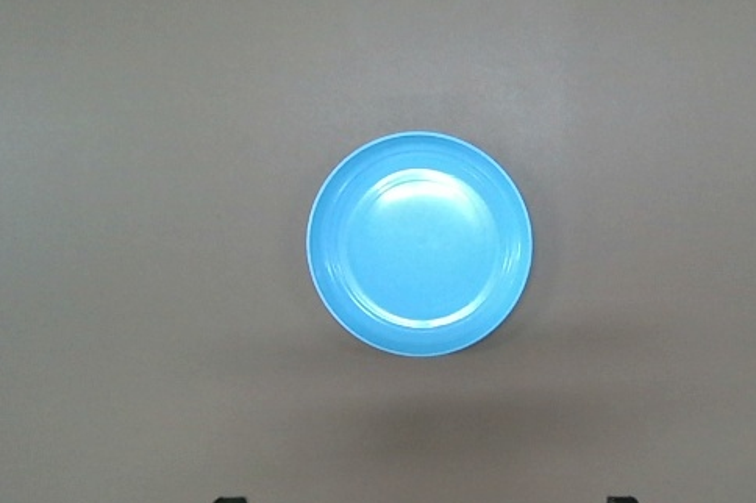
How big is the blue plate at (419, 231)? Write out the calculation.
Physical size: about 19.6 cm
Edge pixels: (370, 145), (469, 344)
Apparent size = sqrt((469 - 370)^2 + (344 - 145)^2) = 222 px
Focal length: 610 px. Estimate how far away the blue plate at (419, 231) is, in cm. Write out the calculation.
Depth = focal length * physical size / apparent size = 610 * 19.6 / 222 = 53.9 cm
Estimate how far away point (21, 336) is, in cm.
56.2
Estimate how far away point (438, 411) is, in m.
0.572
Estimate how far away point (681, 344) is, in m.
0.566
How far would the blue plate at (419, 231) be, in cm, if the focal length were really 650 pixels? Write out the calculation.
Depth = focal length * physical size / apparent size = 650 * 19.6 / 222 = 57.4 cm
